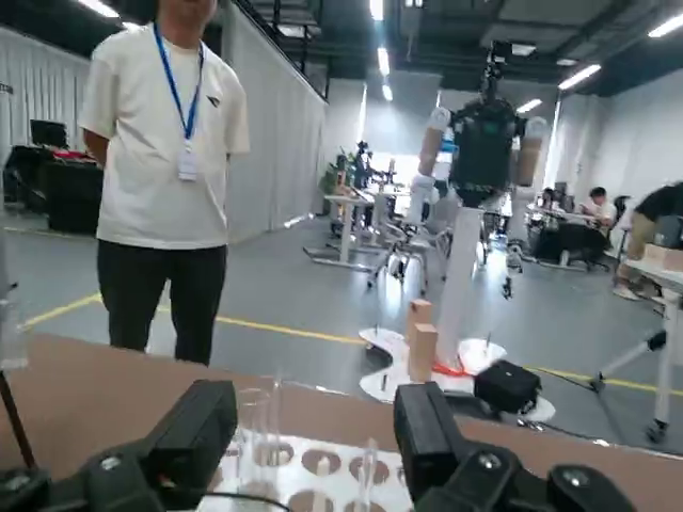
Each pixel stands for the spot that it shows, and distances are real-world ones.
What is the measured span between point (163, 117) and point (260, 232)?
15.622 ft

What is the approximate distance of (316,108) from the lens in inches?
297.66

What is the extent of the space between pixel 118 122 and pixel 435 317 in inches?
102.99

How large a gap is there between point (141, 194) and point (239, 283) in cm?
239.6

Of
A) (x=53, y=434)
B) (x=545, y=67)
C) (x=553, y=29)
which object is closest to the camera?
(x=53, y=434)

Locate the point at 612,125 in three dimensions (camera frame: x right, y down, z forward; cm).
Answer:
(444.6, -225.0, 680.8)

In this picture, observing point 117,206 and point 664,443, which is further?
point 664,443

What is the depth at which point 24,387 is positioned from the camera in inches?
17.17

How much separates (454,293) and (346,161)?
3432 mm

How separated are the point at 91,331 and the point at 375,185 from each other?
15.957 ft

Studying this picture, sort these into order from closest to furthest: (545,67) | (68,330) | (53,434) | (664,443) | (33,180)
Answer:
(53,434) → (664,443) → (68,330) → (33,180) → (545,67)

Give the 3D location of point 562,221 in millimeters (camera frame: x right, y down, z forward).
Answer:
(3247, -582, 6114)

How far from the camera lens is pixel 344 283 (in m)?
3.901

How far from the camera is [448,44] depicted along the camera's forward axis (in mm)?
6765

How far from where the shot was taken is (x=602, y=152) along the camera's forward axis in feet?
22.748

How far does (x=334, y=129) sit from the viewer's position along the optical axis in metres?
7.128

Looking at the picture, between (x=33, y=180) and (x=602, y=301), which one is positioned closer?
(x=602, y=301)

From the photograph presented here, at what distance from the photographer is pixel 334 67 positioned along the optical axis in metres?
6.935

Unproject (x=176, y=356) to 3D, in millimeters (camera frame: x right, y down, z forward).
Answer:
(-599, 344, 1464)

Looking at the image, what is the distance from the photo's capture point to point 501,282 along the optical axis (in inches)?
185.30

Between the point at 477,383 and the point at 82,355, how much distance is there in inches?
63.61

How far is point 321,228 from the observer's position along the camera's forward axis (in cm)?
723.4

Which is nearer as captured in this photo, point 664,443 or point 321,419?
point 321,419
